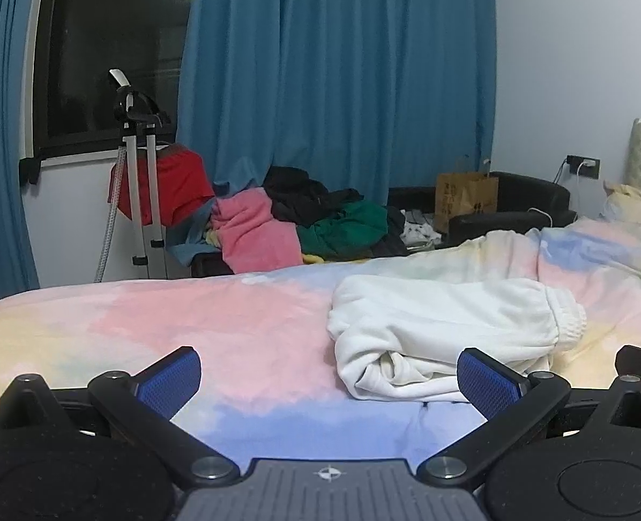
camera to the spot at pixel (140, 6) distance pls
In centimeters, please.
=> 149.3
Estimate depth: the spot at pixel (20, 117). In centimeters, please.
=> 134.1
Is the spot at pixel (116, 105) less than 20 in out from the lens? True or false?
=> False
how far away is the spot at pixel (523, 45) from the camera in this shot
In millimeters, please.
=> 1736
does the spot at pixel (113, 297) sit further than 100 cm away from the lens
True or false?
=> False
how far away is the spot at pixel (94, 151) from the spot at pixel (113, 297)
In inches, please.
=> 52.0
